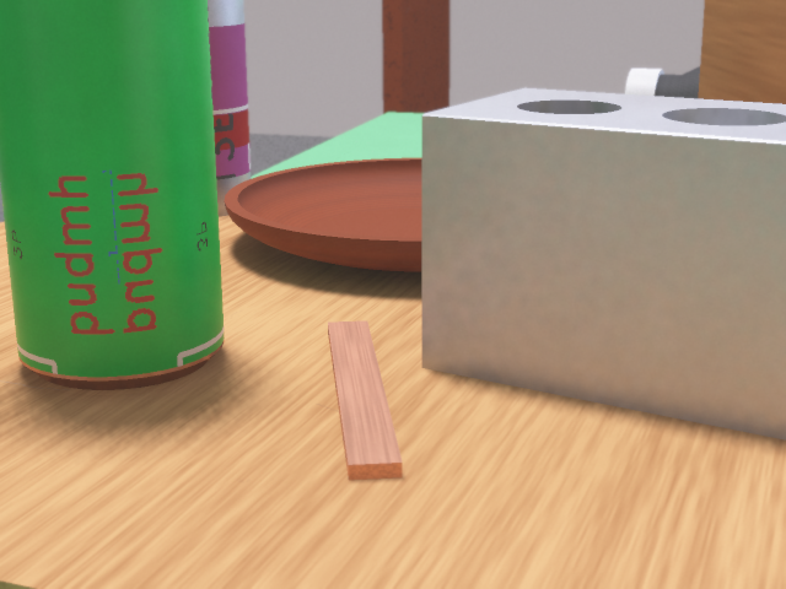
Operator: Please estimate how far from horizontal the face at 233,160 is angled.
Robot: 90°
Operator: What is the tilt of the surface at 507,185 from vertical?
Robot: 0°
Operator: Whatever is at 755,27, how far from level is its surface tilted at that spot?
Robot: 90°
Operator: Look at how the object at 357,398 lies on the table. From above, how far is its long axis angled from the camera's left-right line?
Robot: 84°
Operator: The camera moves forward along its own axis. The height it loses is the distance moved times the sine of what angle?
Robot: 17°
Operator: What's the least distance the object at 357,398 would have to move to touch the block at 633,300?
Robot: 0.012 m
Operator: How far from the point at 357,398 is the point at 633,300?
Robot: 0.067 m
